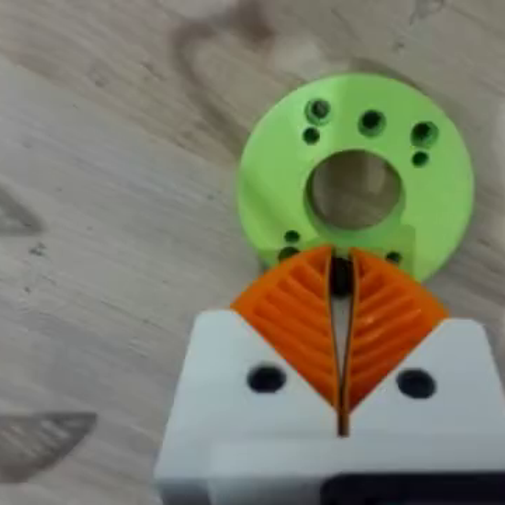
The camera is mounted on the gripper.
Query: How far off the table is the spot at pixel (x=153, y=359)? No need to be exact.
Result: It's 0 in up.
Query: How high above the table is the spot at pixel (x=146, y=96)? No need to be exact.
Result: Its height is 0 in.
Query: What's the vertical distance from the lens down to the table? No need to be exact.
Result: It's 8 in up.
